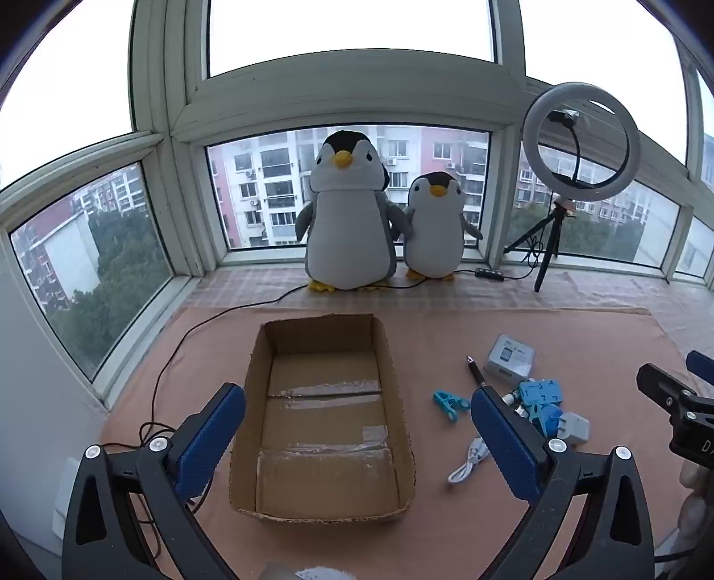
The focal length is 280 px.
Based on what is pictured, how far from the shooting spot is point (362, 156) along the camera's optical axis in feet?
1.329

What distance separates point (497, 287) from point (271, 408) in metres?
0.486

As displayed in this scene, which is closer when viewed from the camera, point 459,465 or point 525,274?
point 459,465

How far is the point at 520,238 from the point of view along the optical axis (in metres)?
0.550

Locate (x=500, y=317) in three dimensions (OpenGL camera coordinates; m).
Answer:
(0.260, -0.025, -0.458)

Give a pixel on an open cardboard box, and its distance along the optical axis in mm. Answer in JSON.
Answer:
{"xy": [268, 357], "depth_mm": 377}

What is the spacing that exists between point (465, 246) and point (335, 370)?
1.492ft

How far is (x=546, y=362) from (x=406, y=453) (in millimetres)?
297

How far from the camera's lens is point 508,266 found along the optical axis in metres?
0.600

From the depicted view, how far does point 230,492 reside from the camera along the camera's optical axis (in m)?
0.187

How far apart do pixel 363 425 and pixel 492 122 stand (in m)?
0.572

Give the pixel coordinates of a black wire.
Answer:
(176, 351)

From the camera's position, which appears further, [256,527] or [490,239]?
[490,239]

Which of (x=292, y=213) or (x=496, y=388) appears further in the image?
(x=292, y=213)

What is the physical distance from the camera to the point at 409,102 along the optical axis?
0.387 meters

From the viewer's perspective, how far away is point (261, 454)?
0.276 m

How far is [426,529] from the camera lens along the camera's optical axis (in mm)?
206

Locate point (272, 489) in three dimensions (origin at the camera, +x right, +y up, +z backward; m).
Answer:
(-0.094, -0.204, -0.242)

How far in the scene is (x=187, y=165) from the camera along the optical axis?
47.0cm
